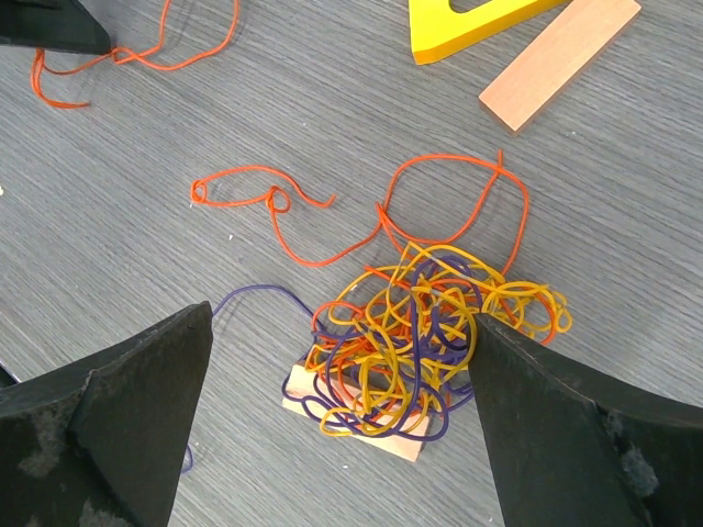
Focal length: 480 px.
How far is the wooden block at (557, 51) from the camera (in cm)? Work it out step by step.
True size ≈ 2.6 cm
Endpoints: (540, 34), (579, 73)
Apparent size = √((579 − 540)² + (73 − 34)²) = 55 px
Depth = focal length × true size ÷ apparent size = 480 × 2.6 ÷ 55 = 22.7 cm
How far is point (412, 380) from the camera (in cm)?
22.7
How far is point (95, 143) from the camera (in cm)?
31.7
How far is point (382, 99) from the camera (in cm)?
25.7
